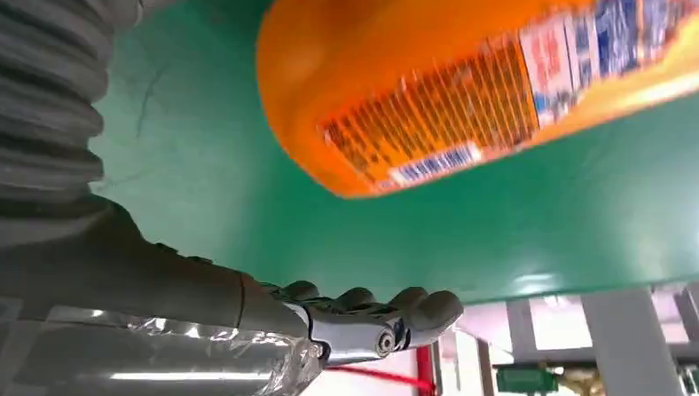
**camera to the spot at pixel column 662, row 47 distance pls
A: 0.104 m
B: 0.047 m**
A: 0.104 m

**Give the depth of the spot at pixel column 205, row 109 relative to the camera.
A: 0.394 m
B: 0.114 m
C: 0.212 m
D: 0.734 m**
C: 0.212 m

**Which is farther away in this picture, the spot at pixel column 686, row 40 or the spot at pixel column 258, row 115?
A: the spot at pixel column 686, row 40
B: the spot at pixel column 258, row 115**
B: the spot at pixel column 258, row 115

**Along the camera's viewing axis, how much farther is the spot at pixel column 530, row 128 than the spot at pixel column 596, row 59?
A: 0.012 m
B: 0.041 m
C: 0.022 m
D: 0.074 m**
C: 0.022 m

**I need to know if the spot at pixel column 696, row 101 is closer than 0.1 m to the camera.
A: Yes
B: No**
B: No

